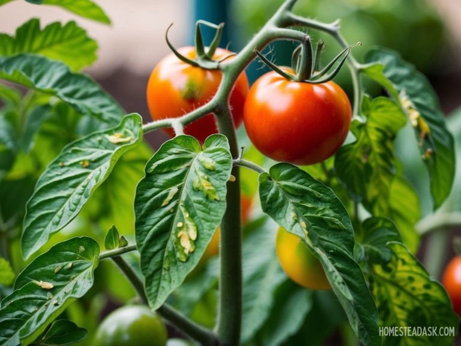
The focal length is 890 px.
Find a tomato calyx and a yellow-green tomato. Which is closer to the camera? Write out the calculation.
Tomato calyx: pixel (310, 62), depth ≈ 51.9 cm
Yellow-green tomato: pixel (299, 261), depth ≈ 58.7 cm
Compare the depths: 51.9 < 58.7
Answer: tomato calyx
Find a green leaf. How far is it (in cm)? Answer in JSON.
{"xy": [179, 209], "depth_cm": 48.1}
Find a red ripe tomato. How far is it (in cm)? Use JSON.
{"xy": [296, 118], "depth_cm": 51.5}
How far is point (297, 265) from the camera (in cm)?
59.0
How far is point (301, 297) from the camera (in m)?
0.720
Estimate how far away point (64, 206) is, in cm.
51.5
